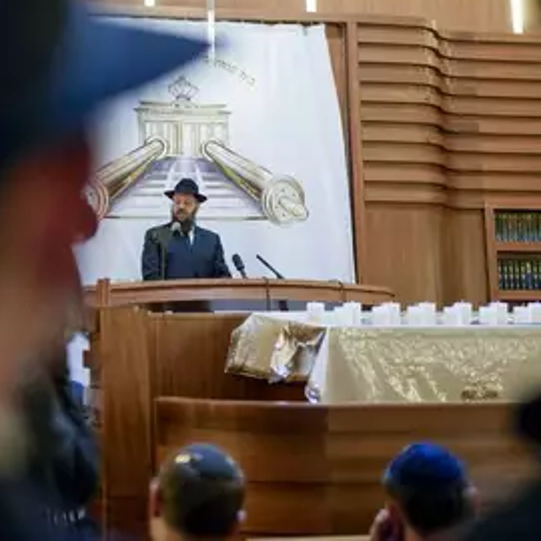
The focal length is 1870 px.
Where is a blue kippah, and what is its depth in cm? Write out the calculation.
Location: (425, 467)
Opposite edges: (387, 467), (463, 467)
Span in the image = 463 - 387 = 76 px
Physical span ~ 16.0 cm
Depth = focal length * physical span / span in the image = 1870 * 16.0 / 76 = 393.7 cm
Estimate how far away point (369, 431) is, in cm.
569.6
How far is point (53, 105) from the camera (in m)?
2.362
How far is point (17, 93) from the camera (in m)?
2.353
